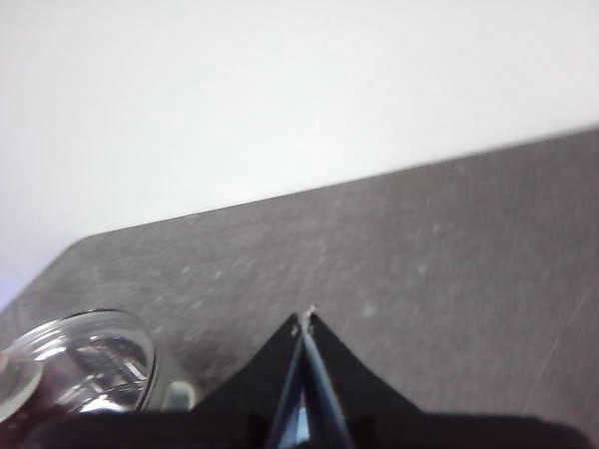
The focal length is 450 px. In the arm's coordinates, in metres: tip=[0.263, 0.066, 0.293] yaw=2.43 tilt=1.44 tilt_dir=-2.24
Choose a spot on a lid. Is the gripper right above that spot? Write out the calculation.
Lid: pixel (86, 360)
Spot straight below the gripper: below the picture
Offset right in the picture ≈ -0.289 m
Offset up in the picture ≈ 0.245 m
Picture right, in the arm's axes = (cos(yaw), sin(yaw)) = (cos(2.43), sin(2.43)) = (-0.757, 0.653)
Picture up, in the arm's axes = (-sin(yaw), cos(yaw)) = (-0.653, -0.757)
Move = offset right · picture right + offset up · picture up = -0.289 · (-0.757, 0.653) + 0.245 · (-0.653, -0.757) = (0.059, -0.374) m
New position = tip + move = (0.263, 0.066) + (0.059, -0.374) = (0.322, -0.308) m
Distance to move = √(0.059² + (-0.374)²) = 0.379 m
Lined up (within 0.02 m)? 0.379 ≥ 0.02, so no
